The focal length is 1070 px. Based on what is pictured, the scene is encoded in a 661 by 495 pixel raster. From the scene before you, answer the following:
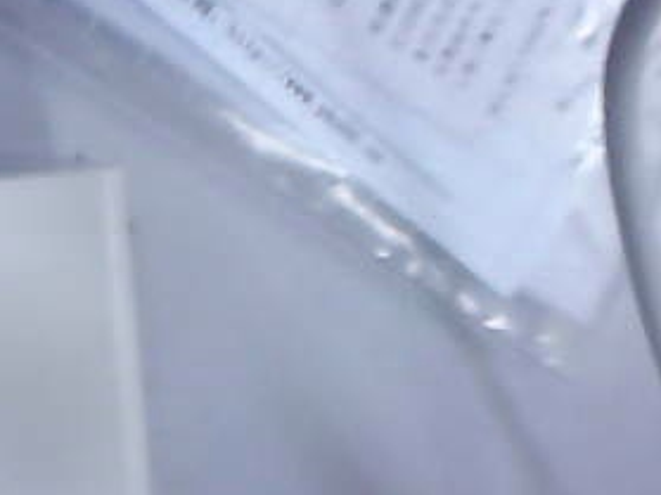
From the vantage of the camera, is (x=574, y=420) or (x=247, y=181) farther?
(x=574, y=420)

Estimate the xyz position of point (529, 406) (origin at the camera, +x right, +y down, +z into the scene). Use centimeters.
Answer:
(3.9, 3.1, 22.5)

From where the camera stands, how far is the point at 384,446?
0.211m

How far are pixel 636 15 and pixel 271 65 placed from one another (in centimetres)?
7.9

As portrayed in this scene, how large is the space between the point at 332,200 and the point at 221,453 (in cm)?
5.0

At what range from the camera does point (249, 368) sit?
7.75 inches

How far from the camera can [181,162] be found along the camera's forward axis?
0.612 ft

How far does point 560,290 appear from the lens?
22.2cm

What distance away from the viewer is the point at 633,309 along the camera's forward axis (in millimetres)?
235

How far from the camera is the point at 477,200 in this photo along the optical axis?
0.207 meters

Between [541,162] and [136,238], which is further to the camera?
[541,162]

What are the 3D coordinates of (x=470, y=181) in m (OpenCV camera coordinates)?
(0.026, -0.013, 0.206)

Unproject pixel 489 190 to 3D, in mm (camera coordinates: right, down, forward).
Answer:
(30, -11, 208)

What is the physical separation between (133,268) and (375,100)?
5.3cm

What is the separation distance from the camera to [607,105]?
0.218 metres

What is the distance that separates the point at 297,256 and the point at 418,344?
3.1 cm

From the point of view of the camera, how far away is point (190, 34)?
0.178 m

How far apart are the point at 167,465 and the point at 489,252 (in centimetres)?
7.2

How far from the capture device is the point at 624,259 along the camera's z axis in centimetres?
23.2

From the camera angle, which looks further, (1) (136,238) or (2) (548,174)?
(2) (548,174)

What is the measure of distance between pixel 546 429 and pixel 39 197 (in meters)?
0.125
